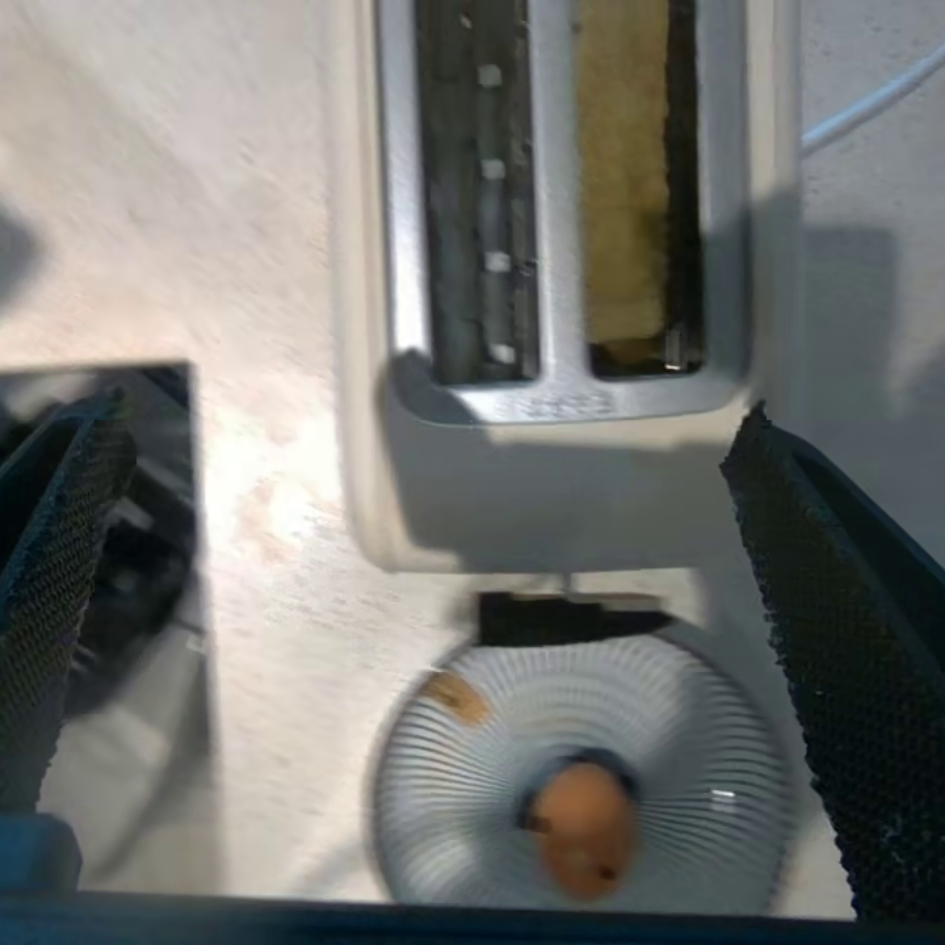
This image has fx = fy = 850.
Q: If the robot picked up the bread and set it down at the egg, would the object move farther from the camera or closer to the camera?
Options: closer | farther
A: farther
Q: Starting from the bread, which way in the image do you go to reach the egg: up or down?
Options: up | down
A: down
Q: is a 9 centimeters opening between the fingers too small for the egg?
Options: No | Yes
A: No
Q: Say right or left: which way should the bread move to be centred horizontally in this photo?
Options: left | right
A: left
